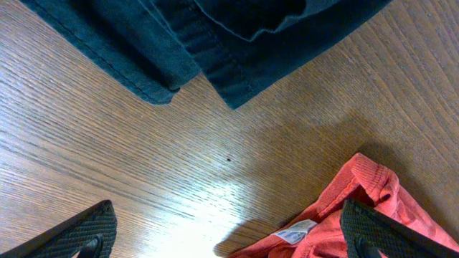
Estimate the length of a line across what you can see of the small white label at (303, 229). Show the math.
Real span ≈ 3.3 cm
Opposite edges: (283, 239), (316, 223)
Span in pixels = sqrt((316 - 283)^2 + (239 - 223)^2) = 37 px
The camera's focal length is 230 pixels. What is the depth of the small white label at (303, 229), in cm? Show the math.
Distance from the camera = focal length * real span / span in pixels = 230 * 3.3 / 37 = 20.5 cm
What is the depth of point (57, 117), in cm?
13.1
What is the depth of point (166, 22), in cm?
8.2
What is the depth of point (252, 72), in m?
0.085
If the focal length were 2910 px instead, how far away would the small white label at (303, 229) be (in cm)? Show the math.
Distance from the camera = focal length * real span / span in pixels = 2910 * 3.3 / 37 = 259.5 cm
